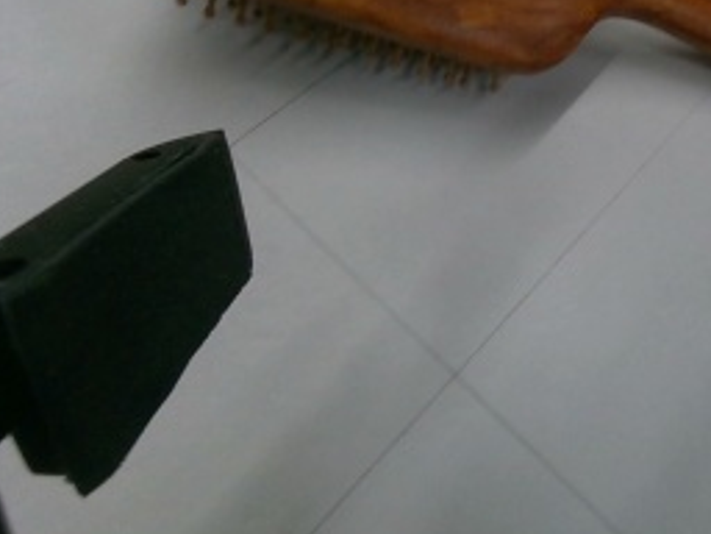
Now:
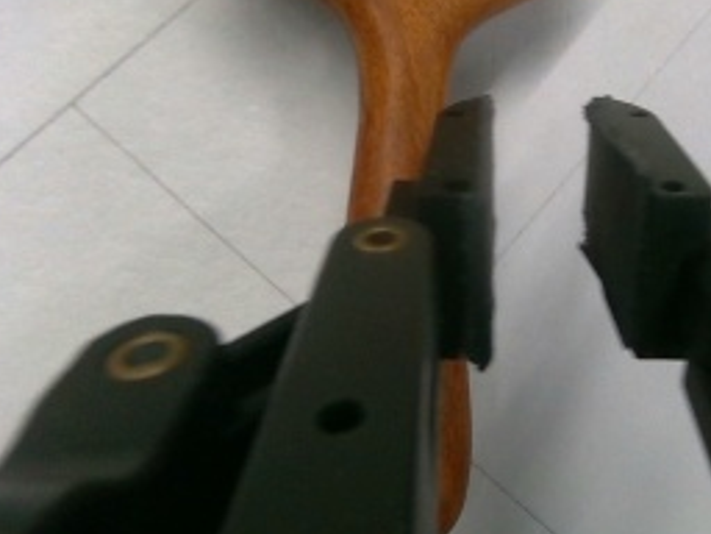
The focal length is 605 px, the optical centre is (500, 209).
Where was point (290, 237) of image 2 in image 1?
[381, 254]
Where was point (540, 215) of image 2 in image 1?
[575, 247]
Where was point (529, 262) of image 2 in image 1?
[567, 282]
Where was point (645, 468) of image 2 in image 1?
[667, 457]
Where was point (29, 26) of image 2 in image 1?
[200, 95]
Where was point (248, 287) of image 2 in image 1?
[348, 290]
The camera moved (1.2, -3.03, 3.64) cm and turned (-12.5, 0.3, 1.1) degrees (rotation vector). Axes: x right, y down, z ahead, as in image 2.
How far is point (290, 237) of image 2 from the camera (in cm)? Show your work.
Match in image 1: (381, 254)
Lens distortion: small
Without the rotation = (381, 254) rotated by (12.5, -0.3, -1.1) degrees = (376, 124)
Disparity in y = 124 - 237 = -113 px
Pixels from centre = 124 - 209 = -85 px
Depth = (focal length * move down - pixels from centre * move ahead) / disparity = (605 * (-3.03) - (-85) * 3.64) / (-113) = (-1833.15 - (-309.4)) / (-113) = -1523.75 / (-113) = 13.5 cm
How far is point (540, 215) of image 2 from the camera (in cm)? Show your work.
Match in image 1: (575, 247)
Lens distortion: small
Without the rotation = (575, 247) rotated by (12.5, -0.3, -1.1) degrees = (572, 113)
Disparity in y = 113 - 215 = -102 px
Pixels from centre = 113 - 209 = -96 px
Depth = (focal length * move down - pixels from centre * move ahead) / disparity = (605 * (-3.03) - (-96) * 3.64) / (-102) = (-1833.15 - (-349.44)) / (-102) = -1483.71 / (-102) = 14.5 cm
